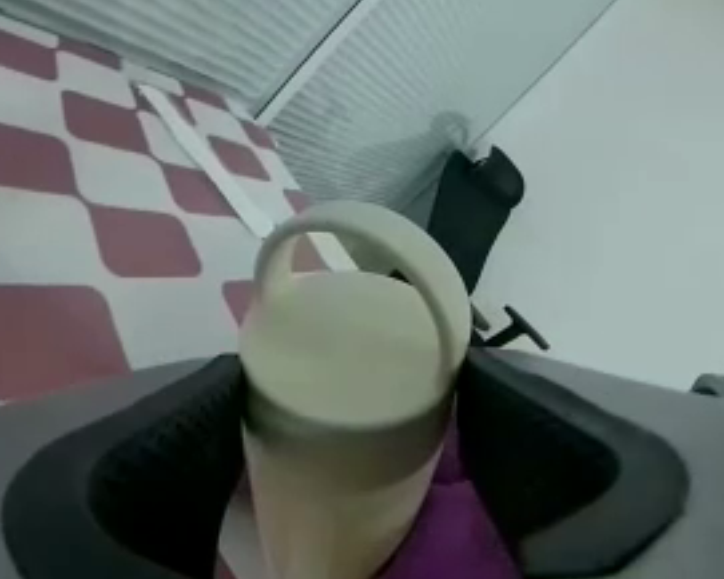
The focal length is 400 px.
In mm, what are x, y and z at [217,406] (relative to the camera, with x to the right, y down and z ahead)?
(-35, 31, 102)

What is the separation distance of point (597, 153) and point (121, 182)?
5.580 feet

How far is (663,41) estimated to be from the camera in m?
1.204

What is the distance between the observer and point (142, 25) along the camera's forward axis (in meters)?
0.380

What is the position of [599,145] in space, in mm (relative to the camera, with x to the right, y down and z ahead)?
(983, -532, 1436)

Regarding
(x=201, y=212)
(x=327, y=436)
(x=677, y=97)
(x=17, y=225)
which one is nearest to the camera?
(x=327, y=436)

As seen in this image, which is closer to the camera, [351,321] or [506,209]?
[351,321]

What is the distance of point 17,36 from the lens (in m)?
0.259

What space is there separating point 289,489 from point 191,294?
0.671 feet

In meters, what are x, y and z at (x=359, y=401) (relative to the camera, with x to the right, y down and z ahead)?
(-0.001, 0.029, 0.109)

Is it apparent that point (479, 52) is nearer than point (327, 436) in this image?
No

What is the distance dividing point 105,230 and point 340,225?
239mm

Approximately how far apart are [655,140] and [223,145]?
1691 millimetres

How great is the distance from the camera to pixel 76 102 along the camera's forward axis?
0.954 feet

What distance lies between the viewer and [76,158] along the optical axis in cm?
26.5

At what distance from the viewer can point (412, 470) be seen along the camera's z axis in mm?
121

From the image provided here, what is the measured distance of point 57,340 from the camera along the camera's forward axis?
194mm

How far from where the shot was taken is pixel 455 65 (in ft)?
2.956

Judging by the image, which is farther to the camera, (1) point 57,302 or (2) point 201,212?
(2) point 201,212

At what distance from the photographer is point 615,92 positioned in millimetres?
1337

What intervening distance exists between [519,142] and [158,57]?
146.1 centimetres

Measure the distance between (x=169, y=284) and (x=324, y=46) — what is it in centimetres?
49.7

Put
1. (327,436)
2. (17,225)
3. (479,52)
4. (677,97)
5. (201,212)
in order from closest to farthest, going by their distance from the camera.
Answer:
(327,436)
(17,225)
(201,212)
(479,52)
(677,97)
